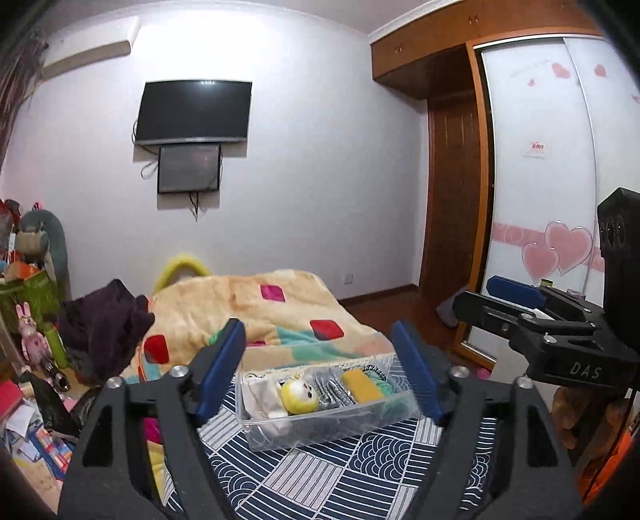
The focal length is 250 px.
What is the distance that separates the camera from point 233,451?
226 mm

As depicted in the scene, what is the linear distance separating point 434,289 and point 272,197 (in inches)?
68.41

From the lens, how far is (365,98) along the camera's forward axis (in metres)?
1.735

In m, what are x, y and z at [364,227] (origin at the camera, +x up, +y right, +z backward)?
(0.260, 0.371, -2.028)

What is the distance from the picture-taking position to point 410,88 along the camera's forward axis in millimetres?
1770

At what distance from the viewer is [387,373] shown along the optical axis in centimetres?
40.5

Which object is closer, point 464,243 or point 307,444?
point 307,444

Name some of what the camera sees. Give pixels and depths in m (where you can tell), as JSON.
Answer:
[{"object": "dark garment", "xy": [104, 320]}, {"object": "yellow-headed plush doll", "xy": [298, 396], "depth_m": 0.255}, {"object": "wardrobe", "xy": [540, 160]}, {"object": "blue patterned cloth", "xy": [340, 472]}, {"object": "clear plastic bin", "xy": [320, 430]}, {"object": "yellow sponge-like block", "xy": [362, 386], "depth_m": 0.304}]

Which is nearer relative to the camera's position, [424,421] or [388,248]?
[424,421]

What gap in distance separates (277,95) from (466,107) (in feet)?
5.352

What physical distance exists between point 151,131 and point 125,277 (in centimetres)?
92.2

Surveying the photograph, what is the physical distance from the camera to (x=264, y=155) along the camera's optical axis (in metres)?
1.496

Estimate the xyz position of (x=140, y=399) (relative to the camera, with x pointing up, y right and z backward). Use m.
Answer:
(-0.054, -0.069, -0.064)

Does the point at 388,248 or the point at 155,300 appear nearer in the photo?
the point at 155,300

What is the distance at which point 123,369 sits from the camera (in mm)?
473

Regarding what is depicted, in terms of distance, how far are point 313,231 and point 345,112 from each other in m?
0.991

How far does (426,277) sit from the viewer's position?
7.631 feet

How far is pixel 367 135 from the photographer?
183.0 centimetres
